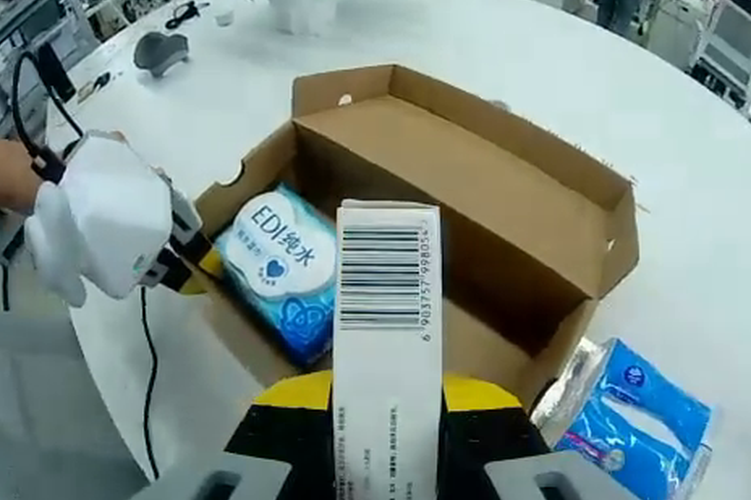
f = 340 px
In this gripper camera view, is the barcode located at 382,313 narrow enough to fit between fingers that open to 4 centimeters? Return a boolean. True
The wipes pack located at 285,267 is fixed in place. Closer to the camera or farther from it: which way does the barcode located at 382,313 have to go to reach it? Farther
